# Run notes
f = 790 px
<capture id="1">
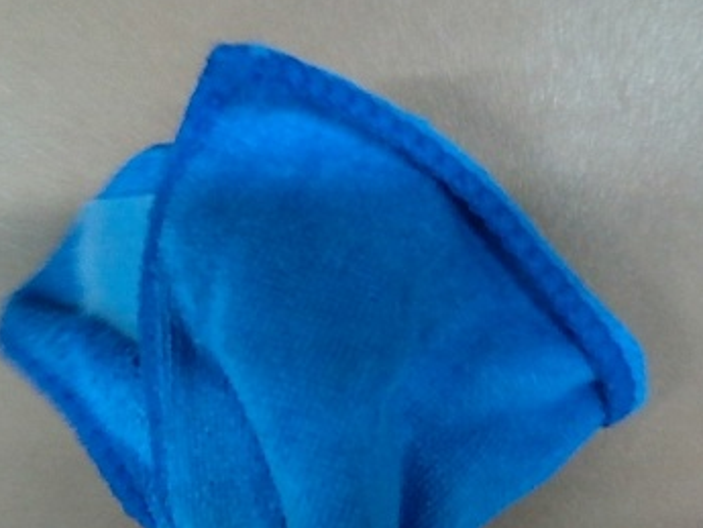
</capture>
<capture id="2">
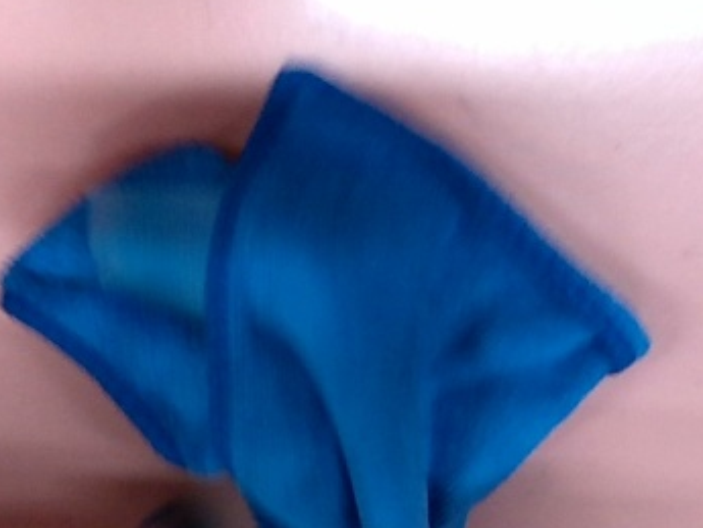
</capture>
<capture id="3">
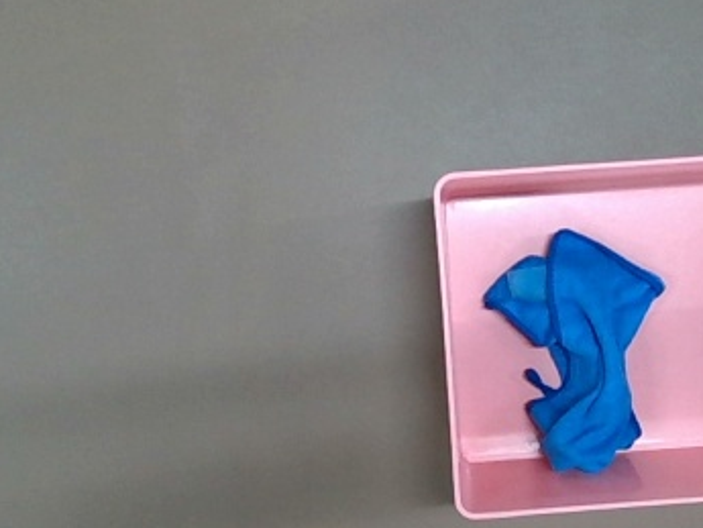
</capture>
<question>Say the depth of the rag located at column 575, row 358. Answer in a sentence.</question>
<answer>By my estimate, the rag located at column 575, row 358 is 23.6 inches from the camera.</answer>
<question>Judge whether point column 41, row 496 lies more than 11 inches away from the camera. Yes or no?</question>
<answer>Yes.</answer>
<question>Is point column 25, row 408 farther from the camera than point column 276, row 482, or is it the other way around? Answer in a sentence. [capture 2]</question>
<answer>Ranking point column 25, row 408 and point column 276, row 482 by depth, the farther comes out as point column 25, row 408.</answer>
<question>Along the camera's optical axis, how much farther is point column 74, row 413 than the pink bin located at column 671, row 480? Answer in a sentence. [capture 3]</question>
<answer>Along the optical axis, point column 74, row 413 lies beyond the pink bin located at column 671, row 480 by 3.8 inches.</answer>
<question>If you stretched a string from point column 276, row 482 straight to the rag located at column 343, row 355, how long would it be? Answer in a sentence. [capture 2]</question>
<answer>The straight-line distance between point column 276, row 482 and the rag located at column 343, row 355 is 1.2 inches.</answer>
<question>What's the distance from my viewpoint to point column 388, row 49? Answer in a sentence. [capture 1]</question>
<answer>Along the camera's viewing axis, point column 388, row 49 is 6.1 inches out.</answer>
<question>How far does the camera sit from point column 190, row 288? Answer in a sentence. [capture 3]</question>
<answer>The distance between the camera and point column 190, row 288 comes out to 25.6 inches.</answer>
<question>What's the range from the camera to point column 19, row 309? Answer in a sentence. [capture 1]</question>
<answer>Point column 19, row 309 is at a depth of 6.7 inches.</answer>
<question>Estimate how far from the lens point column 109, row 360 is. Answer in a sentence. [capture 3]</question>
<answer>Point column 109, row 360 is at a depth of 25.9 inches.</answer>
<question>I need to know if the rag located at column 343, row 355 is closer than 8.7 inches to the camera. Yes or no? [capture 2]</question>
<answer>Yes.</answer>
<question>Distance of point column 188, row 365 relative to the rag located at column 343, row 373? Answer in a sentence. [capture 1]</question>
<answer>The actual distance between the rag located at column 343, row 373 and point column 188, row 365 is close to 1.2 inches.</answer>
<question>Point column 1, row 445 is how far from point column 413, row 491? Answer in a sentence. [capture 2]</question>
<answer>Between point column 413, row 491 and point column 1, row 445, the distance is 4.4 inches.</answer>
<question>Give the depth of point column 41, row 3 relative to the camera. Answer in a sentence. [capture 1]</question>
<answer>By my estimate, point column 41, row 3 is 6.5 inches from the camera.</answer>
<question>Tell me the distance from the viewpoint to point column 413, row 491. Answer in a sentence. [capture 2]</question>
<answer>The distance between the lens and point column 413, row 491 is 5.9 inches.</answer>
